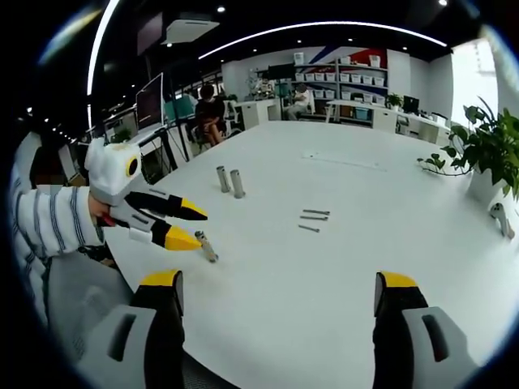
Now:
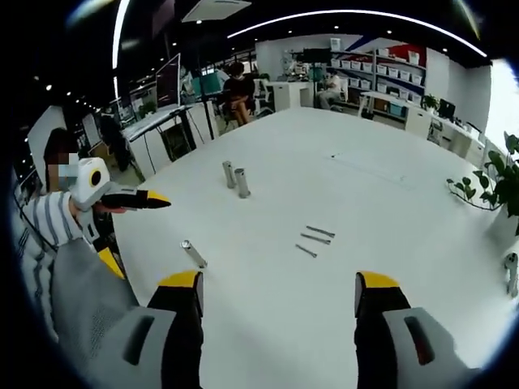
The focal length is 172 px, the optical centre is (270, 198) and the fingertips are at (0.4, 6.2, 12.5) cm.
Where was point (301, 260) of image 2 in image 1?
[306, 236]
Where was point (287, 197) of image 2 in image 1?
[279, 191]
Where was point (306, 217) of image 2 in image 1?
[300, 203]
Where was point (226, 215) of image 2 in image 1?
[227, 213]
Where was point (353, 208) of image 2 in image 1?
[340, 191]
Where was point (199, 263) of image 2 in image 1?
[210, 257]
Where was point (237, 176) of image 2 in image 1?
[232, 177]
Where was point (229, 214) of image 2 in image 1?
[229, 212]
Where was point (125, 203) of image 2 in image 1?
[143, 201]
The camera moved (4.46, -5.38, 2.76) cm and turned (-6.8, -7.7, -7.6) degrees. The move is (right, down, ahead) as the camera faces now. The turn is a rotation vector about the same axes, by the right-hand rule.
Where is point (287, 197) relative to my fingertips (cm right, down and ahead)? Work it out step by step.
In image 1: (279, 191)
Lens distortion: small
With the camera's turn undone = (279, 191) rotated by (6.8, 7.7, 7.6) degrees = (305, 173)
Disparity in y = 173 - 197 = -24 px
Pixels from centre = 173 - 198 = -25 px
Depth = (focal length * move down - pixels from centre * move ahead) / disparity = (172 * (-5.38) - (-25) * 2.76) / (-24) = (-925.36 - (-69)) / (-24) = -856.36 / (-24) = 35.7 cm
Right of the camera = (x - centre x) * depth / focal length = (287 - 270) * 35.7 / 172 = 3.5 cm
Down from the camera = (y - centre y) * depth / focal length = (197 - 198) * 35.7 / 172 = -0.2 cm
From the fingertips = (right, down, depth) - fingertips = (3.5, -0.2, 35.7) - (0.4, 6.2, 12.5) = (3.1, -6.4, 23.2) cm
Is that point where the fingertips would close? no
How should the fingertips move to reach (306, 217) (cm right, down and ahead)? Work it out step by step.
In image 1: (300, 203)
Lens distortion: small
With the camera's turn undone = (300, 203) rotated by (6.8, 7.7, 7.6) degrees = (325, 188)
Disparity in y = 188 - 217 = -29 px
Pixels from centre = 188 - 198 = -10 px
Depth = (focal length * move down - pixels from centre * move ahead) / disparity = (172 * (-5.38) - (-10) * 2.76) / (-29) = (-925.36 - (-27.6)) / (-29) = -897.76 / (-29) = 31.0 cm
Right of the camera ~ 6.7 cm
Down from the camera ~ 3.5 cm
From the fingertips = (right, down, depth) - fingertips = (6.7, 3.5, 31.0) - (0.4, 6.2, 12.5) = (6.3, -2.7, 18.5) cm
Is that point where the fingertips would close? no
